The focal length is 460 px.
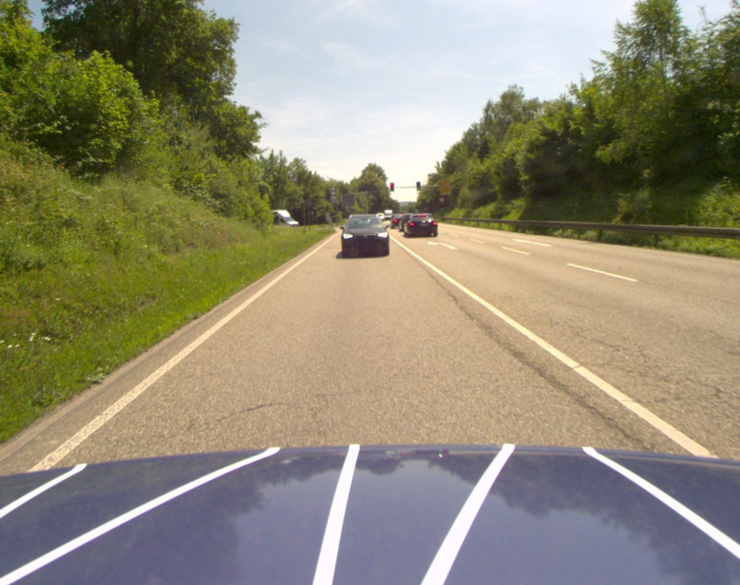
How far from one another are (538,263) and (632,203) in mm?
12075

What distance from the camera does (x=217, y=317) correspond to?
7742 millimetres

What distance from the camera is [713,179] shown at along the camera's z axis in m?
19.3

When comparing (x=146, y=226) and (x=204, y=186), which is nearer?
(x=146, y=226)

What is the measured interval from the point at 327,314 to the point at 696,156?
20.9 metres

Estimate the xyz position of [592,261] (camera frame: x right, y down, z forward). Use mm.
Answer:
(6471, -957, 13560)

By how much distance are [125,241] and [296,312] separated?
162 inches

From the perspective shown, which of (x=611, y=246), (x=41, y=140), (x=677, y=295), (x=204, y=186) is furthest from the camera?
(x=204, y=186)

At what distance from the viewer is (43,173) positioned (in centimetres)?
952

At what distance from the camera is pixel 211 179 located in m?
21.7

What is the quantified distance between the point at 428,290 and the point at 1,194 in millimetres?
7880

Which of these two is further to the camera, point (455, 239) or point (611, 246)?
point (455, 239)

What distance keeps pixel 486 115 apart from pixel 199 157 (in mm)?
67847

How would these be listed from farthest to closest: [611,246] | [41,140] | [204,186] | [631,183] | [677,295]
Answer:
[631,183]
[204,186]
[611,246]
[41,140]
[677,295]

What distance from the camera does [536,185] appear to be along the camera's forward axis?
36797 mm

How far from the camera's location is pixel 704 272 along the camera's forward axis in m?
11.0

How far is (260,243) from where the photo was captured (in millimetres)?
21921

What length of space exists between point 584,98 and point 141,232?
2838 cm

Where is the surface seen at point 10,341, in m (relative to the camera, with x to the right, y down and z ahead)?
(-4.08, 0.53, 5.18)

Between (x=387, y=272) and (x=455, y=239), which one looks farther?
(x=455, y=239)

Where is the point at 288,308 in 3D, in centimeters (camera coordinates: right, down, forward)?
(-146, 25, 824)

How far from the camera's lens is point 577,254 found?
15.5 meters

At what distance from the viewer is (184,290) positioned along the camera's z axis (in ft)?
31.9
